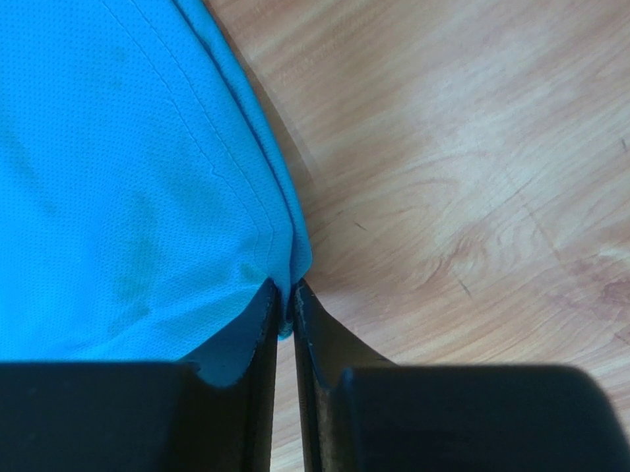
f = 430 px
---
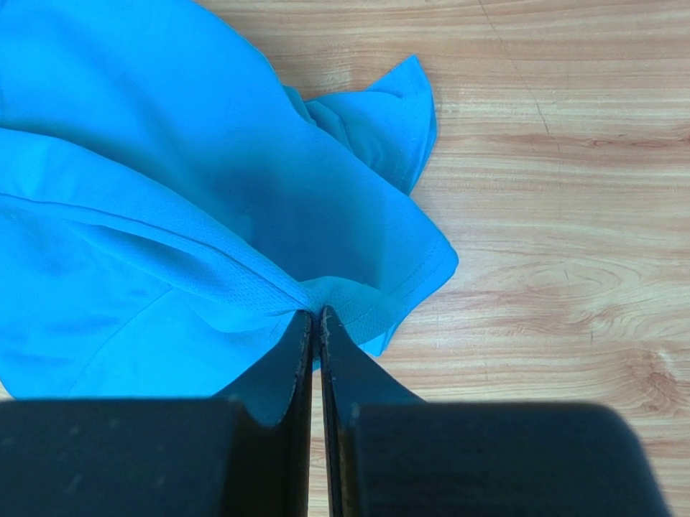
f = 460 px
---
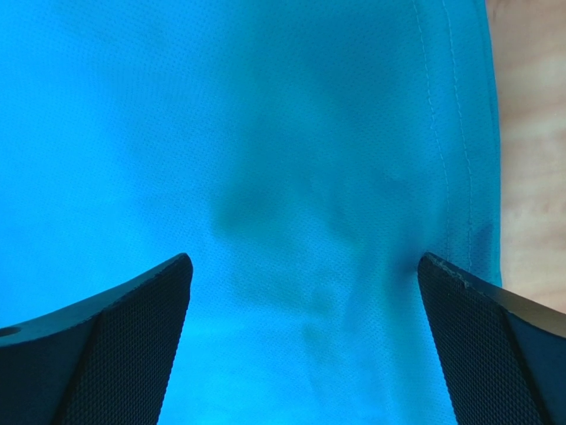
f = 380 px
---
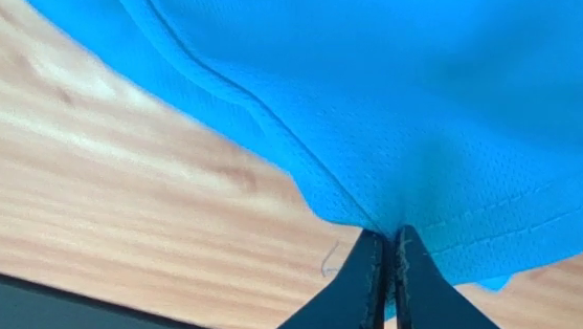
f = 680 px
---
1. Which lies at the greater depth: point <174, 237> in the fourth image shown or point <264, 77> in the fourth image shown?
Point <174, 237> in the fourth image shown
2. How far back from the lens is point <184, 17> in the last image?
19.1 cm
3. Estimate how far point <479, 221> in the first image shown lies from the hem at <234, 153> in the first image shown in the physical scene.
7.8 cm
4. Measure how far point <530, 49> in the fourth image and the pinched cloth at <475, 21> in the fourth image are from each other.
1.7 cm
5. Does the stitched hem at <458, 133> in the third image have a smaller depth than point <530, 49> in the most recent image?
Yes
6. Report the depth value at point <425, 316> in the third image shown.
15.7 cm
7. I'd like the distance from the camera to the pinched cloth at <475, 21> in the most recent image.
18.4 cm
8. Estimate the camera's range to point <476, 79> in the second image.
27.1 cm
